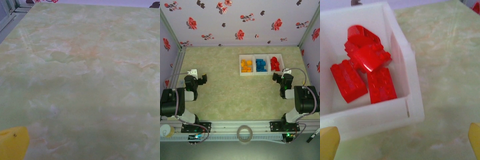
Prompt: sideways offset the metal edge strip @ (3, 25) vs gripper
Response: Left by 8.9 in.

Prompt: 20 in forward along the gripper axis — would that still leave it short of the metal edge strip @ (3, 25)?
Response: Nope.

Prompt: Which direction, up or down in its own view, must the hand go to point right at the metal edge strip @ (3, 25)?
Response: Up.

